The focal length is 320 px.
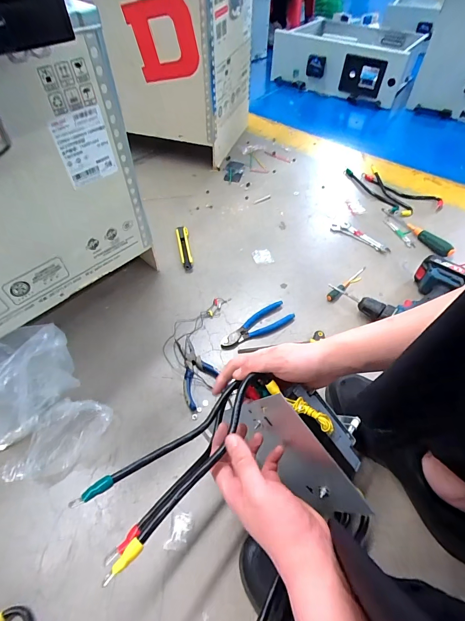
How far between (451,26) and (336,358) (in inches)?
55.32

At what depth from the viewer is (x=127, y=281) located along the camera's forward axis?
29.30 inches

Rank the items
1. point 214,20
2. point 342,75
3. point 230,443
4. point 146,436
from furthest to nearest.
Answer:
point 342,75 > point 214,20 > point 146,436 > point 230,443

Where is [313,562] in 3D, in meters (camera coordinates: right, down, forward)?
(0.069, 0.216, 0.272)

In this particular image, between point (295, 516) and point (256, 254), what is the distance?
0.593m

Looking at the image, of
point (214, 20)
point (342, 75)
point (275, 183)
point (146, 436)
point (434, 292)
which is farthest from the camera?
point (342, 75)

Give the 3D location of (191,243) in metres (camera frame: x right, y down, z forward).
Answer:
(-0.106, -0.174, 0.818)

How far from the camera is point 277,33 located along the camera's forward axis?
1293mm

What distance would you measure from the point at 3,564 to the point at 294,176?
3.589 feet

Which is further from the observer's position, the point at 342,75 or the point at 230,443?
the point at 342,75

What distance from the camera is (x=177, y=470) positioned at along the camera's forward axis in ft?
1.652

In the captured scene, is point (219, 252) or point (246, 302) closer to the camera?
point (246, 302)

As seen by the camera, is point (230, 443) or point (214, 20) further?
point (214, 20)

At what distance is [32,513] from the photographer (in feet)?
1.541

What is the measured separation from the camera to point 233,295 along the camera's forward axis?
0.709 m

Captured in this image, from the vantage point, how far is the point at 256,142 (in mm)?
1120

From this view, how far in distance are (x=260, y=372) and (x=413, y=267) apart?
56.6 cm

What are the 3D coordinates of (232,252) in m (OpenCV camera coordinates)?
(-0.001, -0.146, 0.796)

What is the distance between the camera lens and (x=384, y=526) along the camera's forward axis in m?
0.465

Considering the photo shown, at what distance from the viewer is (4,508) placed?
474mm

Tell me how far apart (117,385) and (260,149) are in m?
0.916

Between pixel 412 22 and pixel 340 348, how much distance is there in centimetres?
204.4

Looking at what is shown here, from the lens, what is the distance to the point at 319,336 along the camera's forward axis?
0.634 m
